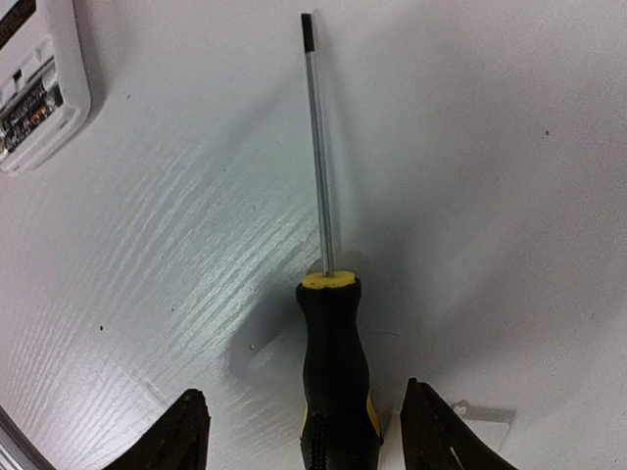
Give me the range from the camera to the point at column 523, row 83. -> 8.1 cm from the camera.
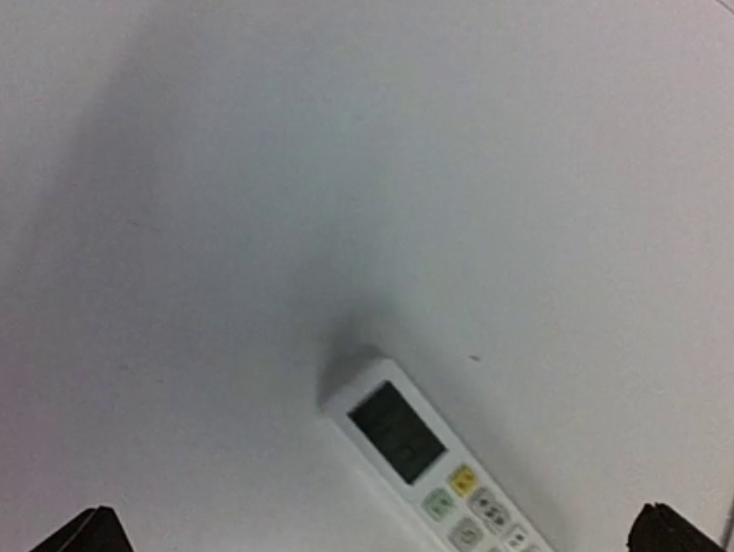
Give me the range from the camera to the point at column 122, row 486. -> 20.5 cm from the camera.
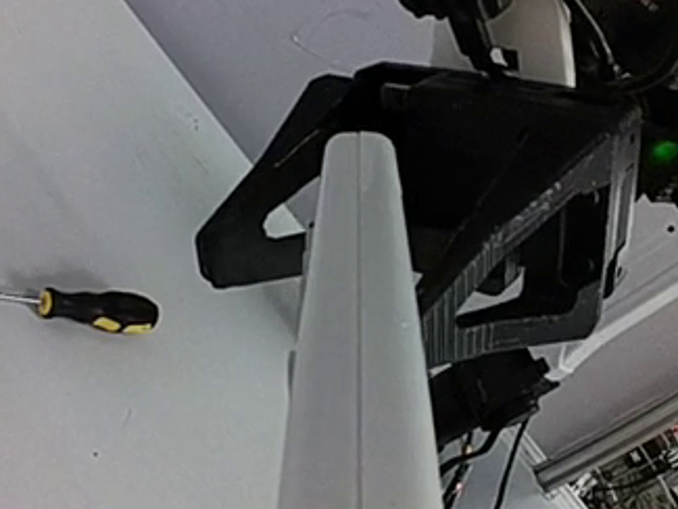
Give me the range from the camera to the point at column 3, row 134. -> 44.6 cm from the camera.
